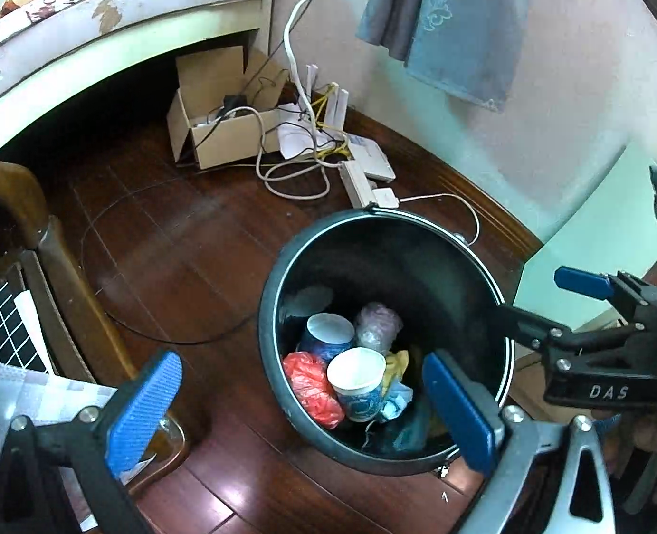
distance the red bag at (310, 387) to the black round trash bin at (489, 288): 22.8 cm
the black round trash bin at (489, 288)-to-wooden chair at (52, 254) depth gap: 7.1 cm
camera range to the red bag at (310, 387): 32.4 cm
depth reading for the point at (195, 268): 48.1 cm
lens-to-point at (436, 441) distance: 22.0 cm
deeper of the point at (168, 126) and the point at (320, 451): The point at (168, 126)
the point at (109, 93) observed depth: 63.2 cm
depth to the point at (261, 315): 21.4 cm
